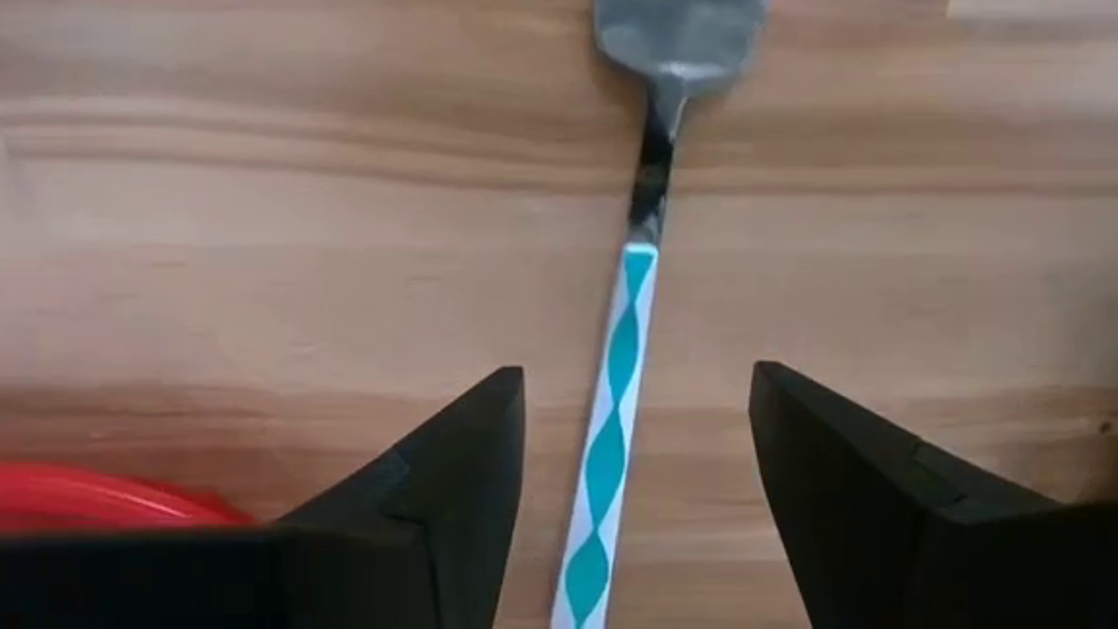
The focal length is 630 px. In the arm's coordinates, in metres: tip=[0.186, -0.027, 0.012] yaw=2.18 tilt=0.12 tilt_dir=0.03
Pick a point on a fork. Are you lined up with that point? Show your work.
Fork: pixel (643, 222)
Where the gripper would land: (635, 322)
Offset right in the picture ~ 0.000 m
Offset up in the picture ~ 0.022 m
Picture right, in the arm's axes = (cos(yaw), sin(yaw)) = (cos(2.18), sin(2.18)) = (-0.572, 0.820)
Picture up, in the arm's axes = (-sin(yaw), cos(yaw)) = (-0.820, -0.572)
Move = offset right * picture right + offset up * picture up = 0.000 * (-0.572, 0.820) + 0.022 * (-0.820, -0.572) = (-0.018, -0.013) m
Target = tip + move = (0.186, -0.027) + (-0.018, -0.013) = (0.168, -0.040) m
Length of the move = sqrt((-0.018)**2 + (-0.013)**2) = 0.022 m
Lined up (within 0.02 m)? 0.022 >= 0.02, so no
